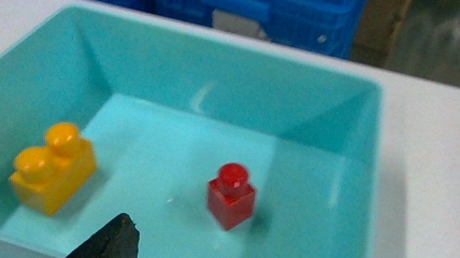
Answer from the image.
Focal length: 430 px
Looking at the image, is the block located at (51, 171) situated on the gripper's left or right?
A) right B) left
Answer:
B)
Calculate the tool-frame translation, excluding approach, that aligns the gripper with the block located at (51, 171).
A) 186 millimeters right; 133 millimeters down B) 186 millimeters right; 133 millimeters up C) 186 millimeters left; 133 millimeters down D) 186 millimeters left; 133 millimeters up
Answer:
C)
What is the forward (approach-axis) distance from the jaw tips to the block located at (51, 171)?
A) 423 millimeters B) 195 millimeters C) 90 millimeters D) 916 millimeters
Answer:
B)
